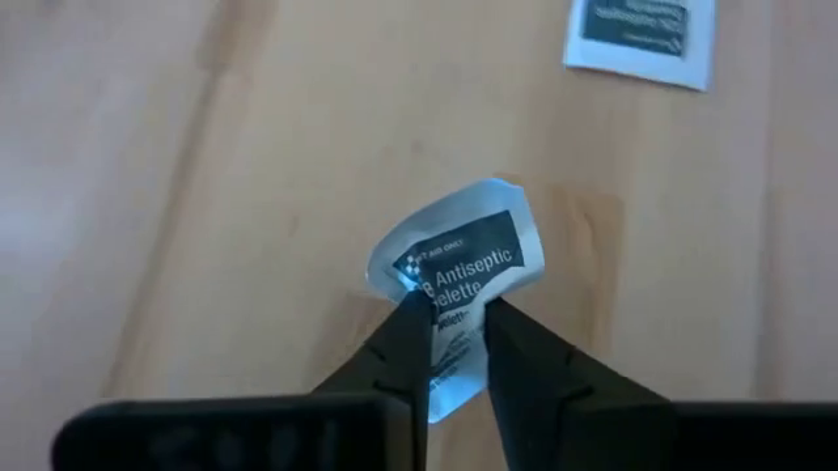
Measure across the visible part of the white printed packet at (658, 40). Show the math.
True size ≈ 5.1 cm
Endpoints: (567, 34), (712, 45)
Size in the image = sqrt((712 - 567)^2 + (45 - 34)^2) = 145 px
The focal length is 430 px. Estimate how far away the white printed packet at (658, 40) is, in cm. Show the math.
Depth = focal length * true size / size in the image = 430 * 5.1 / 145 = 15.1 cm
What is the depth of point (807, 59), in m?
0.147
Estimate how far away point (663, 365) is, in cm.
12.5
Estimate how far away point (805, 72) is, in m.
0.145
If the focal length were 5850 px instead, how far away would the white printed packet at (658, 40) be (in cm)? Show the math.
Depth = focal length * true size / size in the image = 5850 * 5.1 / 145 = 205.8 cm
